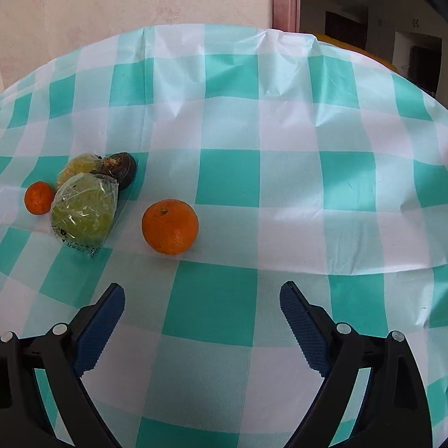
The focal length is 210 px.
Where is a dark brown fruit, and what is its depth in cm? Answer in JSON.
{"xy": [122, 169], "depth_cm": 19.0}
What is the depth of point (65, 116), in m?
0.206
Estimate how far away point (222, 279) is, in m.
0.144
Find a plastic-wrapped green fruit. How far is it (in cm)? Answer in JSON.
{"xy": [84, 213], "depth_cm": 13.7}
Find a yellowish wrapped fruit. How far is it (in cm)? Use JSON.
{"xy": [80, 166], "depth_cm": 18.9}
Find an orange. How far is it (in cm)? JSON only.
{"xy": [169, 226], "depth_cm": 14.1}
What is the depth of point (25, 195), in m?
0.174
